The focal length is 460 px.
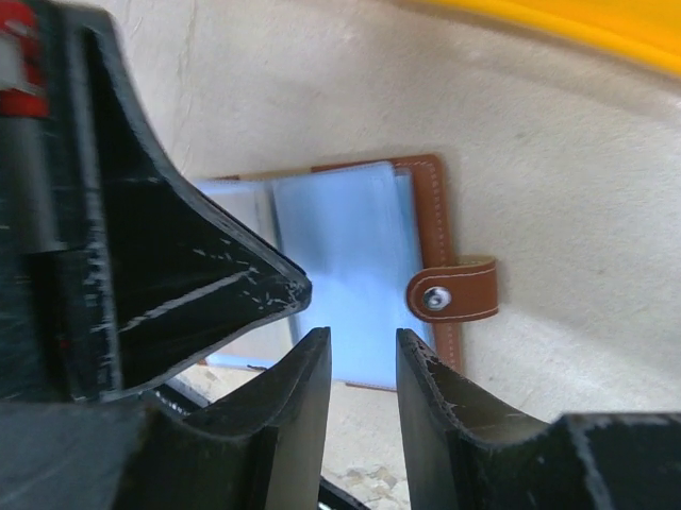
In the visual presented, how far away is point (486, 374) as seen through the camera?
7.52 inches

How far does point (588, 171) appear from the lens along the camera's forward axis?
0.152 metres

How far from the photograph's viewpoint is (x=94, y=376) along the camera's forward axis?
0.400 ft

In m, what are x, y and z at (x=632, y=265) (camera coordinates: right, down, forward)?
(0.101, 0.004, 0.153)

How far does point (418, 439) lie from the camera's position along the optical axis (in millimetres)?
80

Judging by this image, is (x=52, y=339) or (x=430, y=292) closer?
(x=52, y=339)

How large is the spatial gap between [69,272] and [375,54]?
0.131 metres

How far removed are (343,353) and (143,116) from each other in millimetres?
135

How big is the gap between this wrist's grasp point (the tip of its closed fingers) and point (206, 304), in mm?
51

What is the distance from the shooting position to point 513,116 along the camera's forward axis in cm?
16.0

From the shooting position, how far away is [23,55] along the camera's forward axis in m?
0.087

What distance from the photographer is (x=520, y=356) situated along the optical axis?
7.15 inches

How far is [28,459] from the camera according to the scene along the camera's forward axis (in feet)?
0.104

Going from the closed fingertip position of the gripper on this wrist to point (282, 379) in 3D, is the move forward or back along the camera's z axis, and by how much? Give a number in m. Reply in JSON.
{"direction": "back", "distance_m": 0.052}

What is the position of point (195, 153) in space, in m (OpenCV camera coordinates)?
(-0.072, -0.051, 0.236)

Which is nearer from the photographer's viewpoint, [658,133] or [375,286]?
[658,133]

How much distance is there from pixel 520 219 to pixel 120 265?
0.133 meters

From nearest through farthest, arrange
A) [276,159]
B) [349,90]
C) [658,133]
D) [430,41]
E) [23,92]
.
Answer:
[23,92] < [658,133] < [430,41] < [349,90] < [276,159]

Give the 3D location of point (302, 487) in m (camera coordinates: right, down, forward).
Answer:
(-0.007, 0.041, 0.081)

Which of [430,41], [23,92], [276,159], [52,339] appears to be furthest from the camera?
[276,159]

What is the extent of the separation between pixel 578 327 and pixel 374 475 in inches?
5.24

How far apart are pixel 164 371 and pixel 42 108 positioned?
0.263ft

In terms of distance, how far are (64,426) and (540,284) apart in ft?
0.547

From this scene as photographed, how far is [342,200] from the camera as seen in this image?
0.188 meters

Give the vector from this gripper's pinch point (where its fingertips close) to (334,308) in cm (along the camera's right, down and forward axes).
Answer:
(-0.9, -0.4, 5.7)

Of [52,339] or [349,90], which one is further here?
[349,90]

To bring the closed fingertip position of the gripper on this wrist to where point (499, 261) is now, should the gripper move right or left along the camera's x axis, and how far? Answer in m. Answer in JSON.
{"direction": "right", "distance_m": 0.055}
